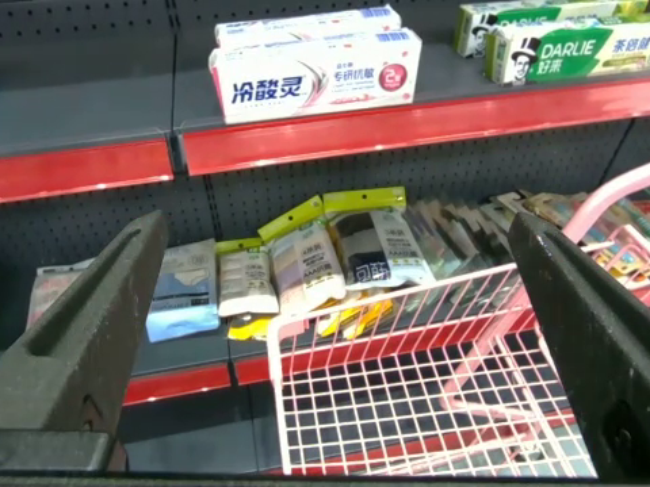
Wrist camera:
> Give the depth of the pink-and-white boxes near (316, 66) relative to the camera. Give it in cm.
roughly 40.3 cm
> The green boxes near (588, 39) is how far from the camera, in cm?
roughly 47.8 cm
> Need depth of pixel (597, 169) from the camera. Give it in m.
roughly 1.034 m
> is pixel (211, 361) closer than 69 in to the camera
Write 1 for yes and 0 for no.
1
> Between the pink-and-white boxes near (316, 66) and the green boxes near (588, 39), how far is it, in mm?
roughly 295 mm
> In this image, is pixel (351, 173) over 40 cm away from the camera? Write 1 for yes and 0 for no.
1
